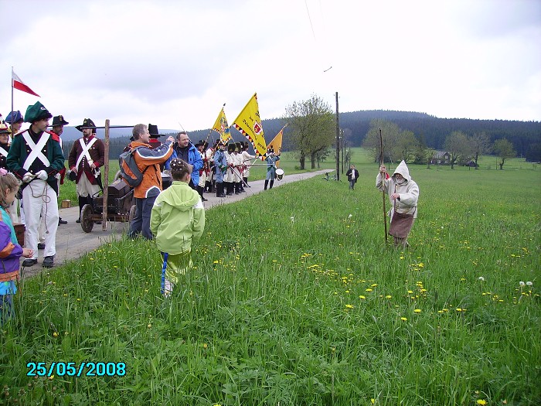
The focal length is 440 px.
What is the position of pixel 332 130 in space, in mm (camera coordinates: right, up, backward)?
(11021, 12869, -77625)

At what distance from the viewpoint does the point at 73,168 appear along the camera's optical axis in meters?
9.66

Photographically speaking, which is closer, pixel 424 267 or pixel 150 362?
pixel 150 362

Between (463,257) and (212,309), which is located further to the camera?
(463,257)

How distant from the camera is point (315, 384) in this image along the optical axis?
2.98m

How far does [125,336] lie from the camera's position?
346 cm

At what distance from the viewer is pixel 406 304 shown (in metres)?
4.59

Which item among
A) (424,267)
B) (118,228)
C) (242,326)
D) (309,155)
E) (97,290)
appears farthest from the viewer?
(309,155)

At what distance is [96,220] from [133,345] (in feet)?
20.7

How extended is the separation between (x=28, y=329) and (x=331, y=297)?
9.06 feet

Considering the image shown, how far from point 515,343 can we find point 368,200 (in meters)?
13.9

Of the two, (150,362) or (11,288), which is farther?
(11,288)

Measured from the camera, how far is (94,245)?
299 inches

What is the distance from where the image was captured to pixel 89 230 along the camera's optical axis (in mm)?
8906

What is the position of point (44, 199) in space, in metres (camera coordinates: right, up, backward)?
(-3.30, 0.05, -6.40)

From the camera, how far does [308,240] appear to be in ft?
25.2

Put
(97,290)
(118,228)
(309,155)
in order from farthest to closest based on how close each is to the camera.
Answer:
1. (309,155)
2. (118,228)
3. (97,290)

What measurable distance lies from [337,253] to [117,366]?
4.26 m

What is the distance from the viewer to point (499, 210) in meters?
16.6

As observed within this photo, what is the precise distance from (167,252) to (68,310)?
48.8 inches

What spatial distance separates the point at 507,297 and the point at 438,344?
186cm

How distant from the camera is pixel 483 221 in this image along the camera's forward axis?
40.2ft

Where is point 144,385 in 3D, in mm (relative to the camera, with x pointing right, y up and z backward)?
(-824, -1189, -2857)
